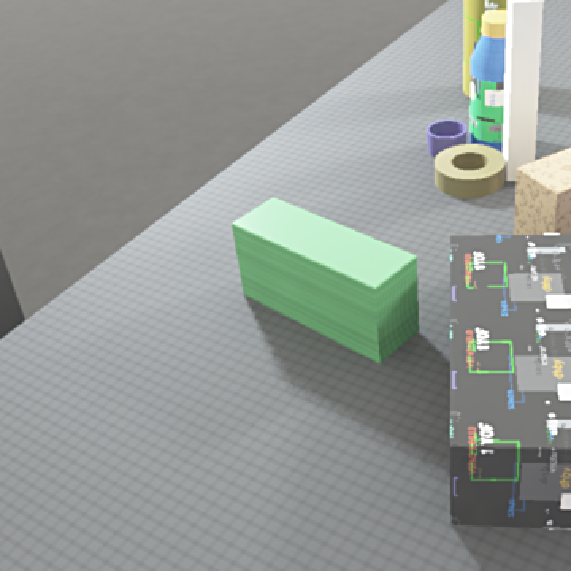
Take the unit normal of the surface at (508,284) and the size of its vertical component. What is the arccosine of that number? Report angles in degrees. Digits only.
0
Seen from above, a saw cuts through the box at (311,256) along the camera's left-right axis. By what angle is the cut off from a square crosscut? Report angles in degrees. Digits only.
42
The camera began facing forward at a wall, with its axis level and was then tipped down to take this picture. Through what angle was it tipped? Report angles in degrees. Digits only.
36
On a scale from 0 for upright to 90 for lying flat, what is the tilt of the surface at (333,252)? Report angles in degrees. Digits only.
90
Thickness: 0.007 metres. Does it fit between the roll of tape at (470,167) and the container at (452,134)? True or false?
true
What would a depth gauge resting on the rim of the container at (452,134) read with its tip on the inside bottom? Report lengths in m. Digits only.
0.020
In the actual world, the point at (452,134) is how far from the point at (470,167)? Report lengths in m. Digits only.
0.056
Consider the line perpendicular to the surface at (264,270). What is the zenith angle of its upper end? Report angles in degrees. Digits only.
90
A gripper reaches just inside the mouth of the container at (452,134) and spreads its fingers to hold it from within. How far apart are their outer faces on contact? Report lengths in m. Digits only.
0.032
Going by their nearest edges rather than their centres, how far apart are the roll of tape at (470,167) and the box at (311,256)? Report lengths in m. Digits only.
0.162
